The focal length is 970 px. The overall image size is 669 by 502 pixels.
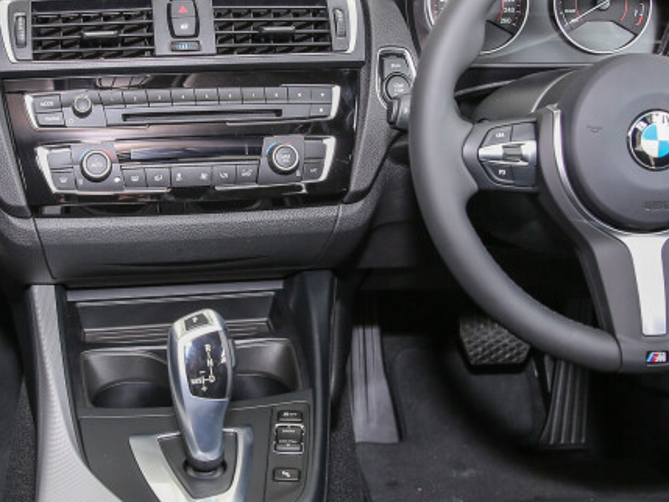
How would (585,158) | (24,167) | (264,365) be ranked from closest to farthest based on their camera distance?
(585,158) → (24,167) → (264,365)

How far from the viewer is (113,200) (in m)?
1.55

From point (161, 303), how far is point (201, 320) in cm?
41

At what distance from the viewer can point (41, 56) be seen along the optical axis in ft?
4.75

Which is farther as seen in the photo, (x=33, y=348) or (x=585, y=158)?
(x=33, y=348)

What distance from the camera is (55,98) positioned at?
1.47m

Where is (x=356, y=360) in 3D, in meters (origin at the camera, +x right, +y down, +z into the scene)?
(0.05, 0.26, 2.40)

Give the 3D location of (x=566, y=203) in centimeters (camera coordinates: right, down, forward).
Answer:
(28, -6, 123)

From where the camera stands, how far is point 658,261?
1.26m

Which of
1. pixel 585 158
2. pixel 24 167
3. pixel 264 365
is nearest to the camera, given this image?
pixel 585 158

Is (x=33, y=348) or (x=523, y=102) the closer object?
(x=523, y=102)

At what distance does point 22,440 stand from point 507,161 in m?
1.17

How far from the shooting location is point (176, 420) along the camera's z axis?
1.50 metres

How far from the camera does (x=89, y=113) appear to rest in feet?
4.87

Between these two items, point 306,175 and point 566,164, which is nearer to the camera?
point 566,164

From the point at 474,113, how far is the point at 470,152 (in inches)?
12.9

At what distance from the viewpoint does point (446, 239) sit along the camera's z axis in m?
1.23

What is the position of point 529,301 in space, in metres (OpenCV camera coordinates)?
(0.24, 0.06, 1.24)

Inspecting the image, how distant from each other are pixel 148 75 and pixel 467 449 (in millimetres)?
1260

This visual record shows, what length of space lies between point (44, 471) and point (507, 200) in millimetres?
802

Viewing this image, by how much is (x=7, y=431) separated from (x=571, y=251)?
56.0 inches

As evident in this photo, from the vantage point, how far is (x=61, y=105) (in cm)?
148

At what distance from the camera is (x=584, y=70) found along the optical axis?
1.24 metres
